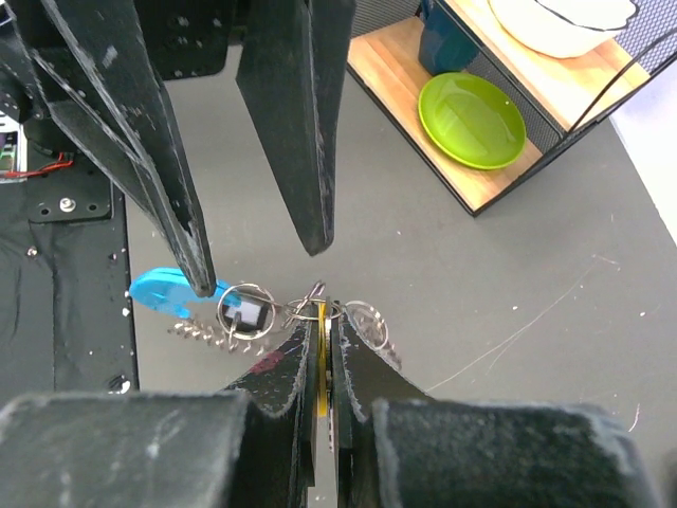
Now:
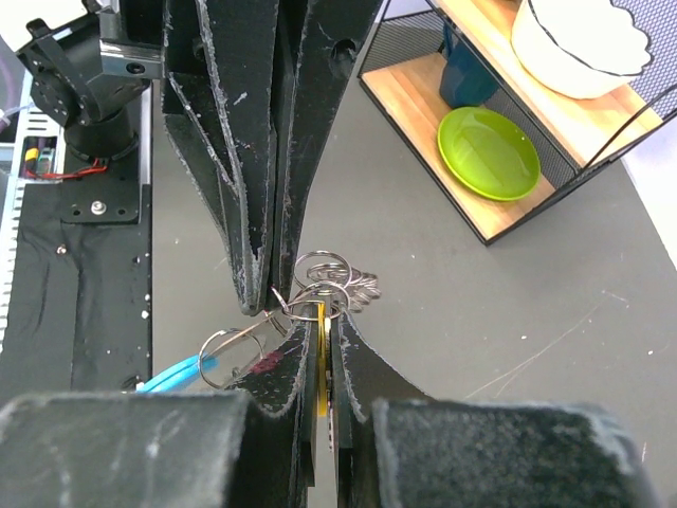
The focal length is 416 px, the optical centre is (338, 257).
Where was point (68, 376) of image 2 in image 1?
[50, 380]
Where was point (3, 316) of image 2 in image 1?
out of view
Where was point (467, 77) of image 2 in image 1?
[445, 41]
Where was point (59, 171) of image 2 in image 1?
[23, 169]
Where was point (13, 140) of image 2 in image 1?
out of view
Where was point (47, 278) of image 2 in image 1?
[19, 282]
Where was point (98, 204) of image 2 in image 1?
[67, 201]
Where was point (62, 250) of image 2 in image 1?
[33, 251]
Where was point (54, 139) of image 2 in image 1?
[14, 134]
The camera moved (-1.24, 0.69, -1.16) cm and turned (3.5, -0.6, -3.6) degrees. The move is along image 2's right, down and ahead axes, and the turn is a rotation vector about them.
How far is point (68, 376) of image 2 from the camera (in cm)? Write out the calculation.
In image 1: (50, 380)
Lens distortion: small
With the camera's turn undone = (50, 380) rotated by (-3.5, 0.6, 3.6) degrees = (43, 389)
Disparity in x = 43 - 68 = -25 px
Pixels from centre = 43 - 338 = -295 px
Depth = (focal length * move right - pixels from centre * move ahead) / disparity = (416 * (-1.24) - (-295) * (-1.16)) / (-25) = (-515.84 - 342.2) / (-25) = -858.04 / (-25) = 34.3 cm
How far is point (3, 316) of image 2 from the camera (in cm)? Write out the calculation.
In image 1: out of view, so can't triangulate
Estimated depth: about 35.2 cm
